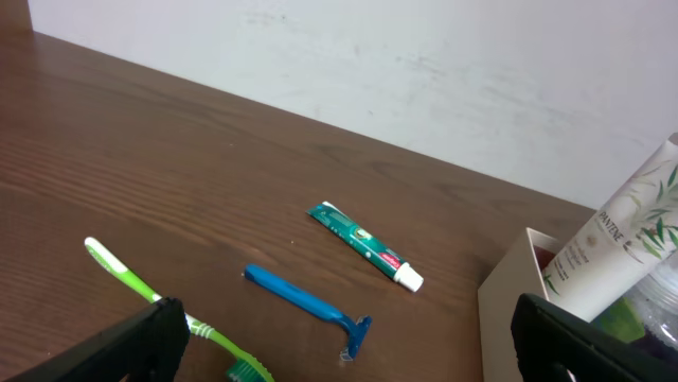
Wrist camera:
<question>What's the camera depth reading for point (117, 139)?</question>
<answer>~40.4 cm</answer>
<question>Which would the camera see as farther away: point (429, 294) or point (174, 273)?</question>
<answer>point (429, 294)</answer>
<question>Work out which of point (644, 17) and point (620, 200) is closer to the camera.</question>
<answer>point (620, 200)</answer>
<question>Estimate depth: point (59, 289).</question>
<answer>~24.3 cm</answer>
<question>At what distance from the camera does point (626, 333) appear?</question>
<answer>~24.6 cm</answer>
